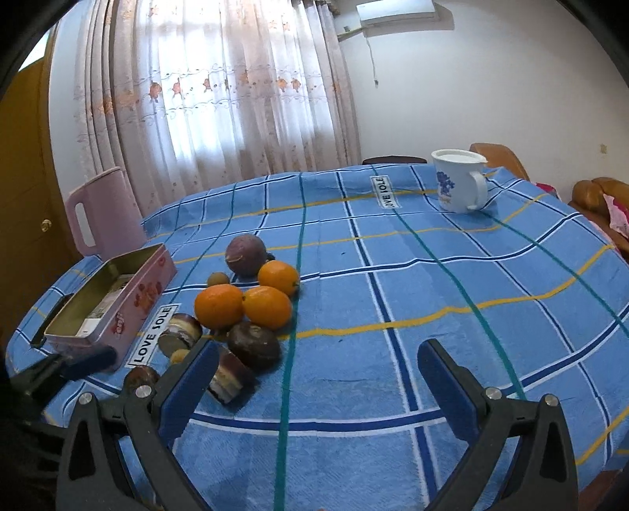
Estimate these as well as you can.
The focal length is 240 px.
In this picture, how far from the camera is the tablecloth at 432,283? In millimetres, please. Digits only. 205
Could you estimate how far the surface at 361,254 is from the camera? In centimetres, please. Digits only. 27.5
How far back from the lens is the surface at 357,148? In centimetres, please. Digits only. 230.3
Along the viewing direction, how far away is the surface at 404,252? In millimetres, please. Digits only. 262
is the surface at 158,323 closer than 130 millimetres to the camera no
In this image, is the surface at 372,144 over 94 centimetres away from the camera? yes
